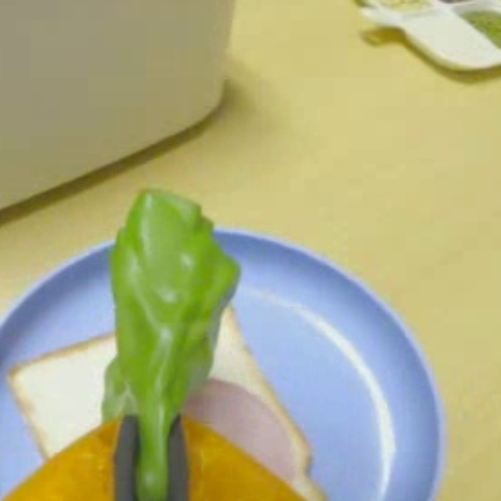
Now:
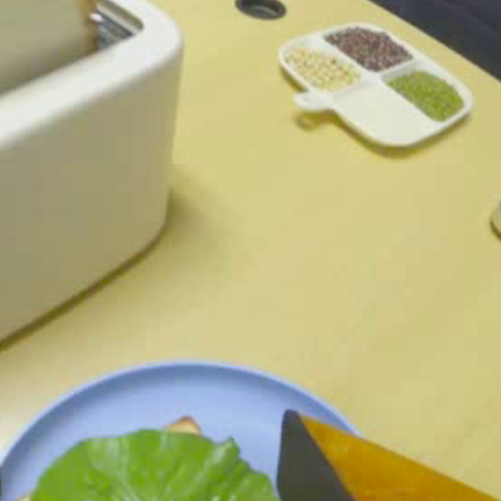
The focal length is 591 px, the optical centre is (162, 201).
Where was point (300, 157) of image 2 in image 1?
[364, 69]
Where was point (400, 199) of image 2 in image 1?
[466, 121]
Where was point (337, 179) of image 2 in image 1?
[402, 93]
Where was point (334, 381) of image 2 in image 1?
[389, 284]
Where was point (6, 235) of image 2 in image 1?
[51, 62]
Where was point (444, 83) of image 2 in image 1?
out of view
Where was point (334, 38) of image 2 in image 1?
out of view
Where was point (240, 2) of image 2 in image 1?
out of view
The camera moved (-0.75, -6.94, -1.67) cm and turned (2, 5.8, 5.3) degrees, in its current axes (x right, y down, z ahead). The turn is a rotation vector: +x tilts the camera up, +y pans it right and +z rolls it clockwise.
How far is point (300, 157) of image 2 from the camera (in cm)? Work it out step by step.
In image 1: (364, 69)
Lens distortion: too large to triangulate
Depth by eye ≈ 44.5 cm
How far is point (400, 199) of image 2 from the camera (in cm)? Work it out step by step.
In image 1: (466, 121)
Lens distortion: too large to triangulate
Depth by eye ≈ 42.4 cm
